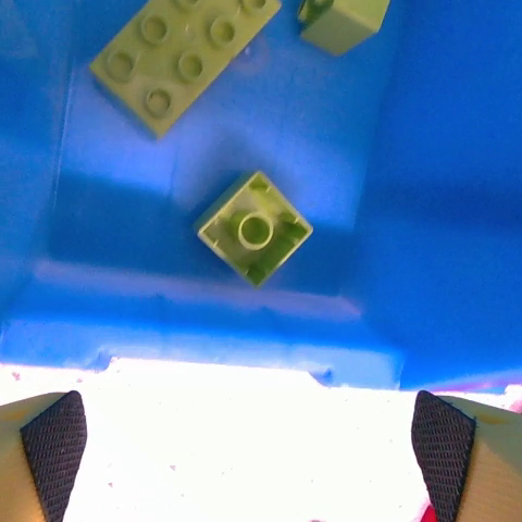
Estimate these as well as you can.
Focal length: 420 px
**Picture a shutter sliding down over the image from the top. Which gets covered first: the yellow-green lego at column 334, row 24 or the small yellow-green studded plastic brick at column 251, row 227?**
the yellow-green lego

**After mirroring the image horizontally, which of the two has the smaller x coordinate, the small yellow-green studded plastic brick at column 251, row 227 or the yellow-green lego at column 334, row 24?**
the yellow-green lego

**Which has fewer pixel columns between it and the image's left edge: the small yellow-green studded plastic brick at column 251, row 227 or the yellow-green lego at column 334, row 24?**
the small yellow-green studded plastic brick

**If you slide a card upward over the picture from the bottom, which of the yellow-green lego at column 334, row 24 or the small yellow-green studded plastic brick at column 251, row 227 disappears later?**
the yellow-green lego

